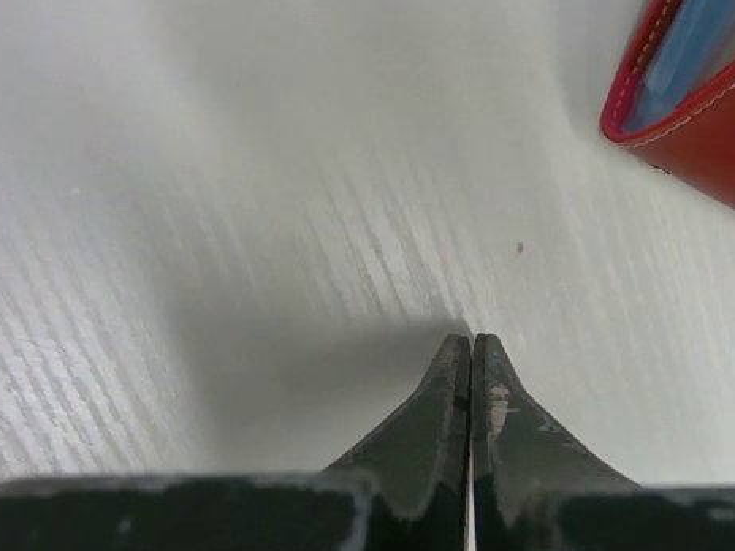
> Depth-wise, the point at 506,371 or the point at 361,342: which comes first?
the point at 506,371
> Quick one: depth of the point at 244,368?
approx. 0.142 meters
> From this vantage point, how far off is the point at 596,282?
approx. 0.158 meters
